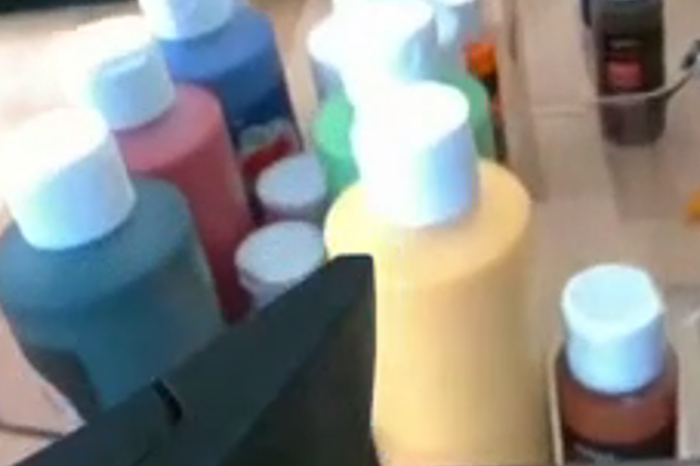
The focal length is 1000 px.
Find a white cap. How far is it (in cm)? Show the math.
Position in the image: (612, 303)
Edges: (613, 266), (613, 393)
Span in pixels = 393 - 266 = 127 px
True span: about 3.2 cm
Distance from the camera = focal length * true span / span in pixels = 1000 * 3.2 / 127 = 25.2 cm
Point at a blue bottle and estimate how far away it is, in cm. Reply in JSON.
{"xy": [214, 38], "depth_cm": 31.6}
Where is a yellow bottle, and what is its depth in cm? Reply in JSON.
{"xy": [433, 214], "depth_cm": 22.2}
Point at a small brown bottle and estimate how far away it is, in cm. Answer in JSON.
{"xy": [627, 13], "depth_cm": 45.6}
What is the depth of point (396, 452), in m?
0.255
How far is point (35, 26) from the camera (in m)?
0.691
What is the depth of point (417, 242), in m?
0.222
